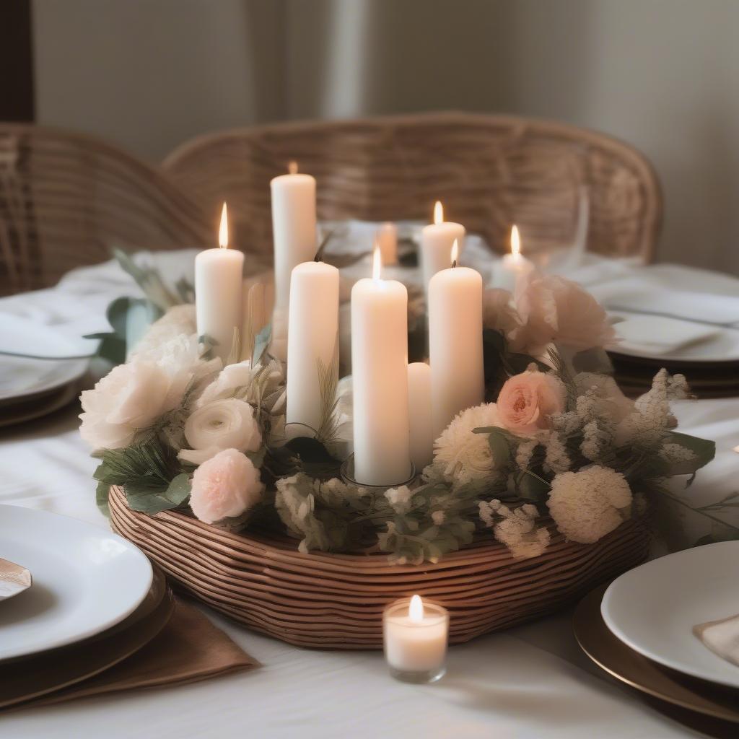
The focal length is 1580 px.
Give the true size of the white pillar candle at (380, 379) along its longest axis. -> Approximately 0.20m.
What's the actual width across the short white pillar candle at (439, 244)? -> Approximately 0.05m.
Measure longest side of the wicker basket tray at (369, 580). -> Approximately 0.43m.
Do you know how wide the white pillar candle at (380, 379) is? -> Approximately 0.04m.
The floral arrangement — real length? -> Approximately 0.53m.
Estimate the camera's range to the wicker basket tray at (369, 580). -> Approximately 1.26m.
